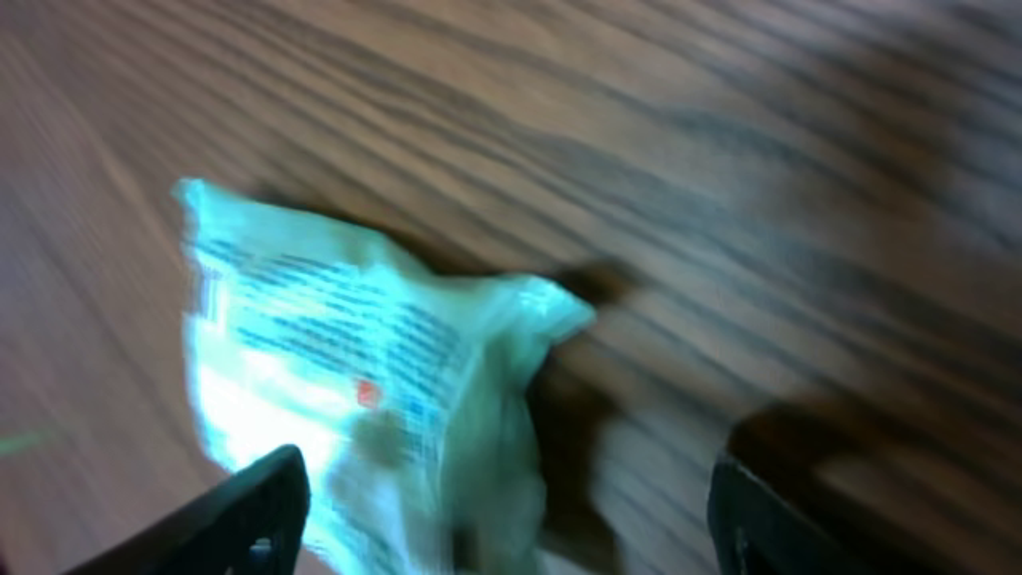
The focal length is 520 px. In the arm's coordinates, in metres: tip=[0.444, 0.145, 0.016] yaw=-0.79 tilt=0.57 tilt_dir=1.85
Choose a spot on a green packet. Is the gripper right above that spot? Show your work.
Green packet: at (368, 358)
Spot straight below the gripper: (521, 460)
Gap right in the picture: about -0.029 m
Gap up in the picture: about 0.019 m
Picture right, in the arm's axes = (cos(yaw), sin(yaw)) = (cos(-0.79), sin(-0.79)) = (0.704, -0.710)
Picture up, in the arm's axes = (-sin(yaw), cos(yaw)) = (0.710, 0.704)
Move = gap right * picture right + gap up * picture up = -0.029 * (0.704, -0.710) + 0.019 * (0.710, 0.704) = (-0.007, 0.034) m
Goal = tip + move = (0.444, 0.145) + (-0.007, 0.034) = (0.437, 0.179) m
Length of the move = sqrt((-0.007)^2 + 0.034^2) = 0.035 m
Lined up (within 0.02 m)? 0.035 >= 0.02, so no
